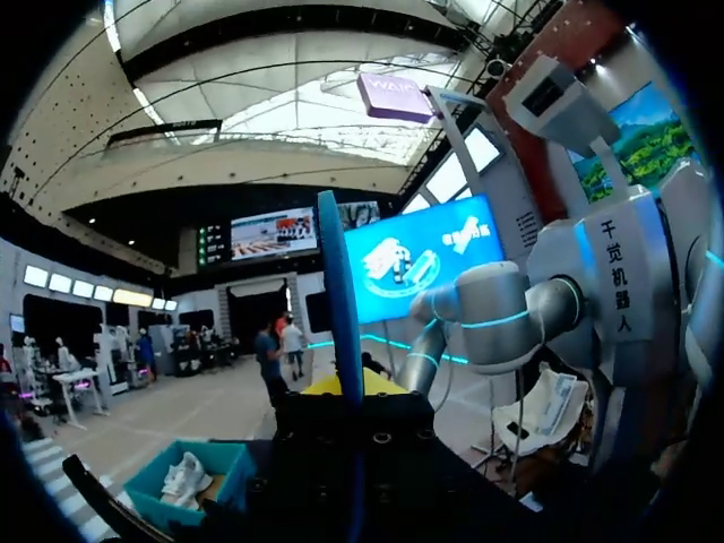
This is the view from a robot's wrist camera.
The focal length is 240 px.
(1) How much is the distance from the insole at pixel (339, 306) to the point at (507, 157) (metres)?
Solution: 2.96
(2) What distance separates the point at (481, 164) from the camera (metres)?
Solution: 2.46
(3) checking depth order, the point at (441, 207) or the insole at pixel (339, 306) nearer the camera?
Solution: insole at pixel (339, 306)
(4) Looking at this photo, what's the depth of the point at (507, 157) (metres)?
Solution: 2.09
